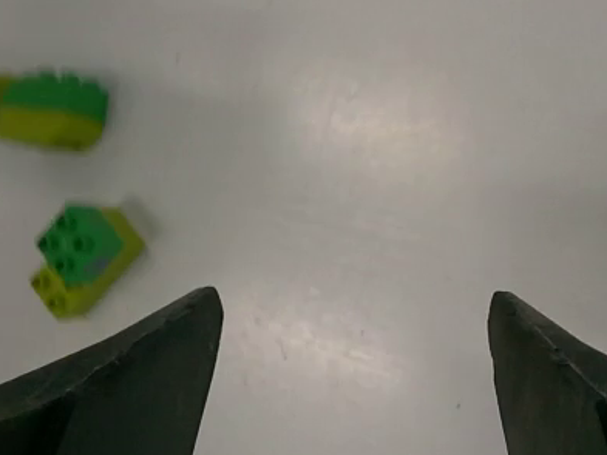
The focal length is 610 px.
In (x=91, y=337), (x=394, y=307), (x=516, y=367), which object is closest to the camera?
(x=516, y=367)

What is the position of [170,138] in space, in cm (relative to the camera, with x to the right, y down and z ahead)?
(-7.4, -5.1, 35.4)

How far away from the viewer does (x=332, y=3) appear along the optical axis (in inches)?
12.54

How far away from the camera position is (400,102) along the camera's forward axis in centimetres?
30.3

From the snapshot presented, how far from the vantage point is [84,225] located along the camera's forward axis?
330 millimetres

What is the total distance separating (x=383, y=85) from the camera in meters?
0.31

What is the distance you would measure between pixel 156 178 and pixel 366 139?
0.13 m

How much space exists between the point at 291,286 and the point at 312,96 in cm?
10.1

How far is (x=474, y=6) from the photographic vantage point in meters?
0.29

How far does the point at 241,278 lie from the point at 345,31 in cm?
14.2

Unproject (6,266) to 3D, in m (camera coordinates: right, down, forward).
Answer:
(-0.183, 0.024, 0.398)

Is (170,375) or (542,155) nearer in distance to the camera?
(170,375)

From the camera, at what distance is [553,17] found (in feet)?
0.90

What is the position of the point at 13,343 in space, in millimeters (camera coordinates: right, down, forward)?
(-178, 72, 395)

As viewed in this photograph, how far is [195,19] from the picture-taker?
1.149 ft

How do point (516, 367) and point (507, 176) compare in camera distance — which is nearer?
point (516, 367)

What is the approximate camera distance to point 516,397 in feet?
0.37

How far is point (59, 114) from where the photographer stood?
0.34 metres

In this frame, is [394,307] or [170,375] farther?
[394,307]

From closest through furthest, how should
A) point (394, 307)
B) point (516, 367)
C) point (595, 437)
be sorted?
point (595, 437) → point (516, 367) → point (394, 307)

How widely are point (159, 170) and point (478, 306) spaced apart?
0.19 m

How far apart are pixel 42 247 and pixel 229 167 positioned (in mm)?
107

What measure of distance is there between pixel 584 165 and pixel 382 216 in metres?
0.10
